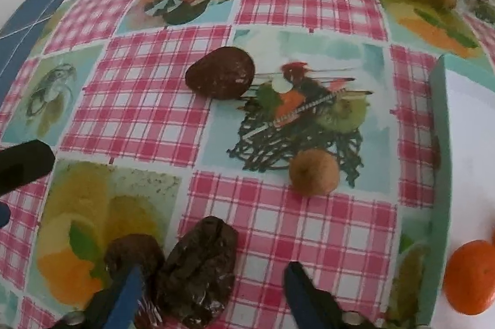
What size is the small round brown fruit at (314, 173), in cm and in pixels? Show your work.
Physical span ≈ 2.3 cm
Edge pixels: (312, 149), (316, 195)
Span in the image = √((316 - 312)² + (195 - 149)²) = 46 px
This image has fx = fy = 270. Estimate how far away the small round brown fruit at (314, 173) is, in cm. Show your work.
Depth = focal length × physical span / span in the image = 270 × 2.3 / 46 = 13.5 cm
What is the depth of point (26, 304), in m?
0.170
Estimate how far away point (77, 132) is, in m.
0.197
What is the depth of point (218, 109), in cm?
16.9
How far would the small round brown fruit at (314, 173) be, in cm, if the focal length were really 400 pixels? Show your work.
Depth = focal length × physical span / span in the image = 400 × 2.3 / 46 = 20.0 cm
